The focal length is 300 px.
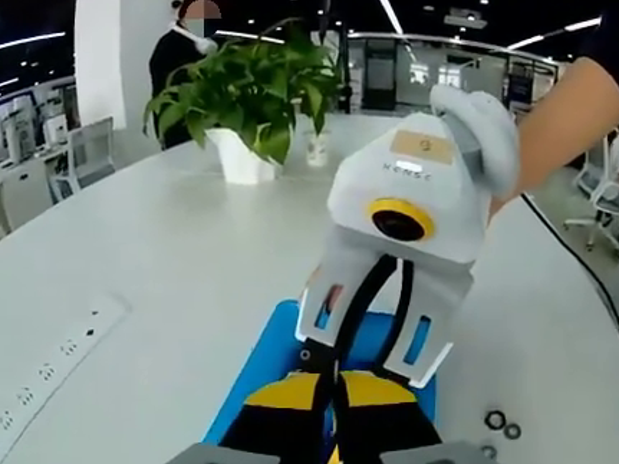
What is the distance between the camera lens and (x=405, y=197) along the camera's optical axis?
109 mm

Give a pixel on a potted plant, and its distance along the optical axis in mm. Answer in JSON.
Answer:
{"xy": [252, 92], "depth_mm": 489}

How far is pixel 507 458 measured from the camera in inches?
5.27

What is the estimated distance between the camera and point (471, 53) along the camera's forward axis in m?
4.461

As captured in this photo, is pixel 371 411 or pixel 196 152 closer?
pixel 371 411

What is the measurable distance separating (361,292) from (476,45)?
20.855 ft

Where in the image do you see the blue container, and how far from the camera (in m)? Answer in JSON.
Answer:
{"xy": [272, 367], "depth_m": 0.204}

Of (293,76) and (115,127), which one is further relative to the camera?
(115,127)

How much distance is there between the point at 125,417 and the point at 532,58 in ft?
22.236

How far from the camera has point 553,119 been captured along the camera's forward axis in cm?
16.3

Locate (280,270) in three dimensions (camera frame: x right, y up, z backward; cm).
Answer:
(-3.5, -4.6, -36.1)

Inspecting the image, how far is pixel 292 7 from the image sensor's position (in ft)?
13.446

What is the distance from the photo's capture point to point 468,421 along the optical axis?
0.171m

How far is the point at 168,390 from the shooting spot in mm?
211

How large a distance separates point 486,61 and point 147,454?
649.2 centimetres

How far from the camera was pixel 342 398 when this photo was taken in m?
0.091

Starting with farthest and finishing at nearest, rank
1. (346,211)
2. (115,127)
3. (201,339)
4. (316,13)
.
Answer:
(316,13) → (115,127) → (201,339) → (346,211)

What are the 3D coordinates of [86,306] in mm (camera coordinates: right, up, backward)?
(-281, -91, -297)

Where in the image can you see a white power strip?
[50,372]

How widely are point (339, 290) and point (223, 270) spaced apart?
0.237 meters
